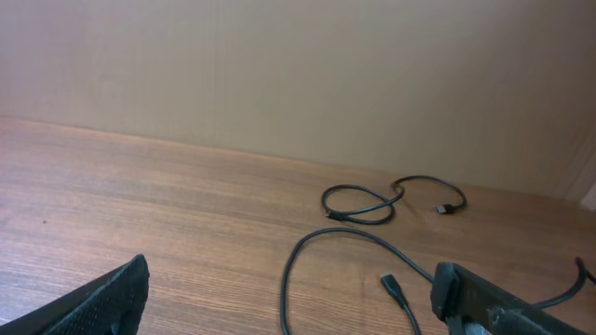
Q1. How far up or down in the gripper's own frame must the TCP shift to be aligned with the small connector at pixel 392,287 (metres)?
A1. down by 0.191 metres

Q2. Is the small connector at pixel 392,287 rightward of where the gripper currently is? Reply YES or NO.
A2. YES

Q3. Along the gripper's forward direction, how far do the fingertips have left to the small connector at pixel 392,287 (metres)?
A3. 0.179 metres

